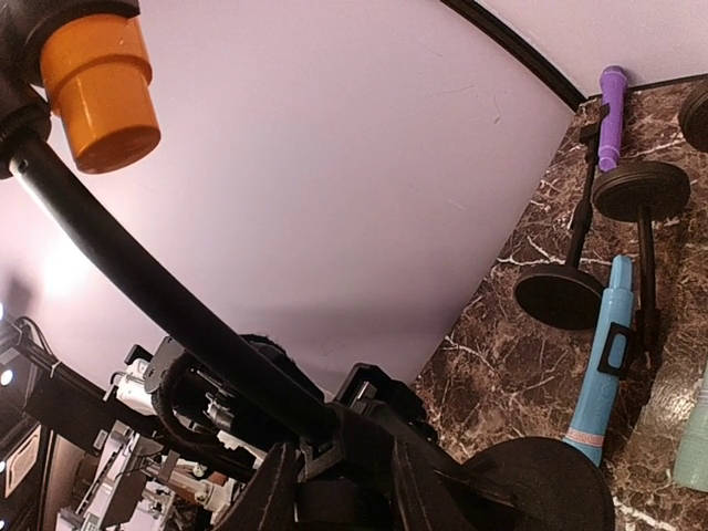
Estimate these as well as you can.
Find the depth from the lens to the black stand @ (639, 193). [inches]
approx. 11 inches
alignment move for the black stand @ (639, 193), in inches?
right 11 inches and up 1 inch
